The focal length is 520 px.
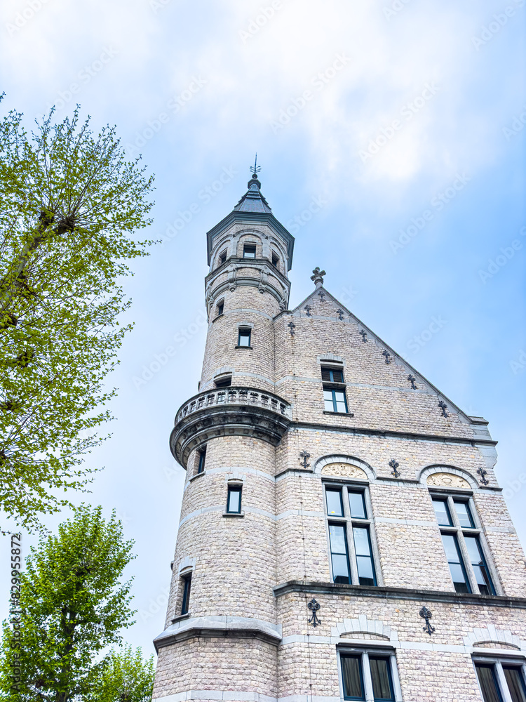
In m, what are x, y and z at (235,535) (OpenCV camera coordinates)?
(-0.71, 4.72, 13.32)

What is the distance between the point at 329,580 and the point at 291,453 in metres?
3.71

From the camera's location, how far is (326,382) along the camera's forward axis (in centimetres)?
1789

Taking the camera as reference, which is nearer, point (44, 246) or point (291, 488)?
point (44, 246)

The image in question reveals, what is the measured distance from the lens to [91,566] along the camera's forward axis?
16.2m

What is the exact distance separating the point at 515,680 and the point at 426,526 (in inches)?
151

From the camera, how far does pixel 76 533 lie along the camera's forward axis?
16938mm

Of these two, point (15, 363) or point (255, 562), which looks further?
point (255, 562)

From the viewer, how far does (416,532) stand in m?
14.2

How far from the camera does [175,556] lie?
14055 mm

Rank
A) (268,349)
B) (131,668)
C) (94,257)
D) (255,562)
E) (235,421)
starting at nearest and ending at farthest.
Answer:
(94,257) < (255,562) < (235,421) < (268,349) < (131,668)

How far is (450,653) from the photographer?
39.3 feet

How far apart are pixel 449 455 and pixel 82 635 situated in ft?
40.1

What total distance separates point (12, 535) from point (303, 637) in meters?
8.00

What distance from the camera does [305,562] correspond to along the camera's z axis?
515 inches

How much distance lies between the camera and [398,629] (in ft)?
39.9

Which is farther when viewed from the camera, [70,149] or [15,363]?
[70,149]

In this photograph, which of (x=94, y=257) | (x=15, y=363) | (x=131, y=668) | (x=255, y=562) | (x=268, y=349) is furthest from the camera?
(x=131, y=668)

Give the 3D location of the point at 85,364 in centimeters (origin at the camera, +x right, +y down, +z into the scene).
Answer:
(-348, 27, 1020)

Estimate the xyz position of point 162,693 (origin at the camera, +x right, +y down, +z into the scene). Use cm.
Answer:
(-217, 740, 1127)

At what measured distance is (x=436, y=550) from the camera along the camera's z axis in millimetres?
13867

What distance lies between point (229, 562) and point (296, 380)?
678 centimetres

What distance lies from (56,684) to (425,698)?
31.7 feet
